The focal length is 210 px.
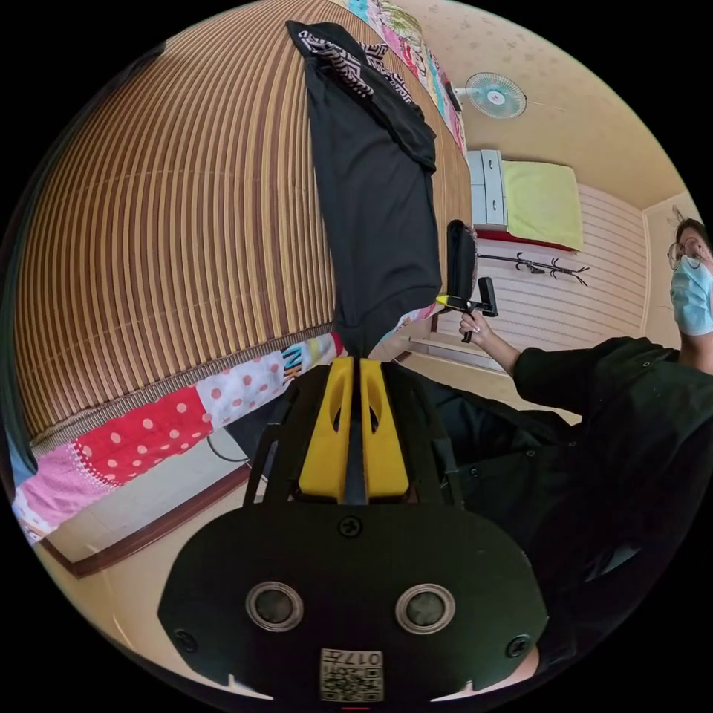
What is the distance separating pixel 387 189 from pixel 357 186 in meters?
0.091

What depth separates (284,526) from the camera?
0.044 meters

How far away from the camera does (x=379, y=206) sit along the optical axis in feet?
0.861

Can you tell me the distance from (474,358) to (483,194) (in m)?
1.687

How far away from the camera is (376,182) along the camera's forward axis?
23.9 cm

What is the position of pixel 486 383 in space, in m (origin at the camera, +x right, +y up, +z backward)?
(1.067, -0.170, -1.591)

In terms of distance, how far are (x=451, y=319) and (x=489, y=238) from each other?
120.8cm

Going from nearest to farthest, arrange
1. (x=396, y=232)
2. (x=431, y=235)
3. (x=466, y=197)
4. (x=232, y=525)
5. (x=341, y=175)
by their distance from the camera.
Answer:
(x=232, y=525)
(x=341, y=175)
(x=396, y=232)
(x=431, y=235)
(x=466, y=197)

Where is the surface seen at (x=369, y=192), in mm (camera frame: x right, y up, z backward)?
(12, 238, -234)

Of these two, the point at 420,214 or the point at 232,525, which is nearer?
the point at 232,525

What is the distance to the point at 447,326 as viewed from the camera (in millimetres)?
2787

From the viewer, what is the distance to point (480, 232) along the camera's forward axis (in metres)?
1.761

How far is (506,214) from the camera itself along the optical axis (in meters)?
1.391

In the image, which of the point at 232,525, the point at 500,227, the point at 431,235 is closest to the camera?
the point at 232,525

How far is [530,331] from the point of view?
202.9 cm

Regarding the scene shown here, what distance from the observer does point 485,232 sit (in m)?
1.747

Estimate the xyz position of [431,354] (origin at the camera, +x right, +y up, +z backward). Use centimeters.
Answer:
(75.2, 9.6, -215.9)

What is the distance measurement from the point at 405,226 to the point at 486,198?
6.807ft

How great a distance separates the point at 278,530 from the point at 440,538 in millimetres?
44

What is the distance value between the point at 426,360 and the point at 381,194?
6.014 ft

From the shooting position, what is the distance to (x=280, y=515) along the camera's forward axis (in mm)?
47

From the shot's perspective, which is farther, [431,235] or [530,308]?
[530,308]

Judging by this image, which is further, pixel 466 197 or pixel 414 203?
pixel 466 197
